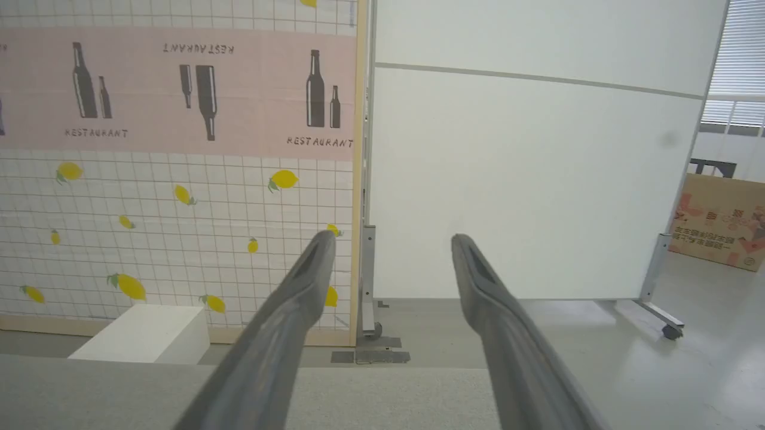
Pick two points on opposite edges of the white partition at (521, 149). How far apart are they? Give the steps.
Physical span ≈ 113.7 cm
Edge pixels: (372, 149), (691, 149)
Span in pixels = 691 − 372 = 319 px
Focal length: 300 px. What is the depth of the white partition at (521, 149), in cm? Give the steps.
Distance = focal length × physical span / span in pixels = 300 × 113.7 / 319 = 106.9 cm
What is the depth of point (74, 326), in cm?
92.2
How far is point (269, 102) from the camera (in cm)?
76.4
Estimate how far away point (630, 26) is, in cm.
90.6
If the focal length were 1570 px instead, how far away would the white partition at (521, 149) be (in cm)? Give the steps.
Distance = focal length × physical span / span in pixels = 1570 × 113.7 / 319 = 559.6 cm
